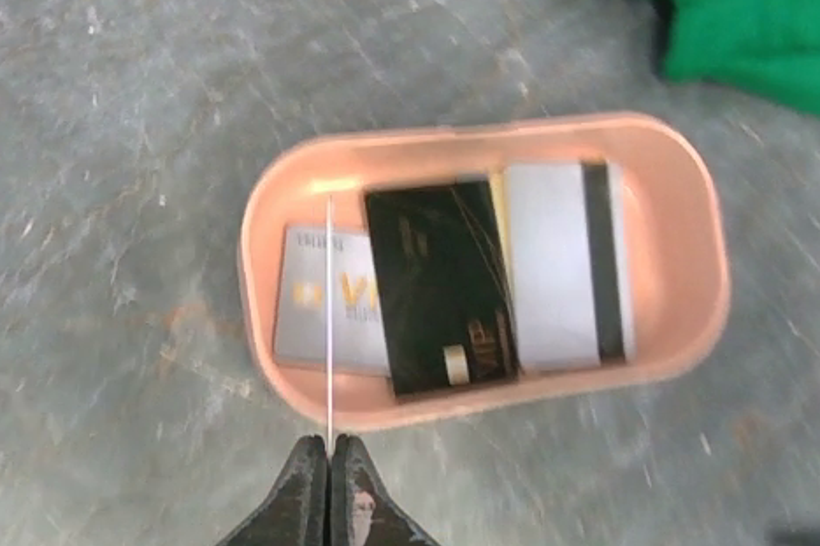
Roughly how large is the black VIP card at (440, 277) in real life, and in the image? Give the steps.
Actual span ≈ 8.1 cm
Opposite edges: (427, 186), (457, 386)
Span in the image = √((457 - 427)² + (386 - 186)²) = 202 px
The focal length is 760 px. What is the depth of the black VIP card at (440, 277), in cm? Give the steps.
Distance from the camera = focal length · actual span / span in the image = 760 · 8.1 / 202 = 30.5 cm
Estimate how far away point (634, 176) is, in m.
0.327
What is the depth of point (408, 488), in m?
0.311
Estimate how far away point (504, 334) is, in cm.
30.9
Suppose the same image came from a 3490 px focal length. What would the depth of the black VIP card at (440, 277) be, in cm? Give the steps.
Distance from the camera = focal length · actual span / span in the image = 3490 · 8.1 / 202 = 139.9 cm
